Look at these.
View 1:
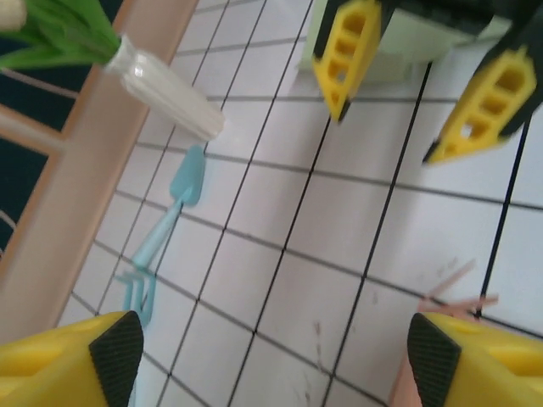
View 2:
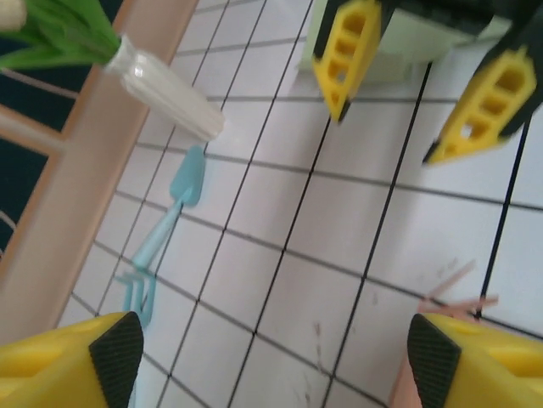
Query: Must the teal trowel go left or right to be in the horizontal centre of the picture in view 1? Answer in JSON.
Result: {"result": "right"}
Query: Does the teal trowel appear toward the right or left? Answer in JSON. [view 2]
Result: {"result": "left"}
